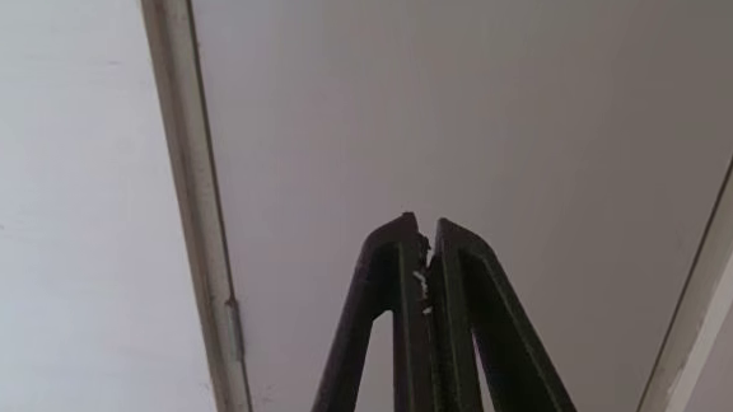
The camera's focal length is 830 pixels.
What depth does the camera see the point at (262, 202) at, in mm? About 859 millimeters
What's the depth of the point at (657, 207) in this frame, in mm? About 809 millimeters
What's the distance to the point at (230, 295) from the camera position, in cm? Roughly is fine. About 95 centimeters
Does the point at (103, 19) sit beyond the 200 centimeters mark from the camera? No
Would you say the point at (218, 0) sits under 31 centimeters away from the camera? No
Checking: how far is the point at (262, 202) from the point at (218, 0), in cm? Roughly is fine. About 22 centimeters
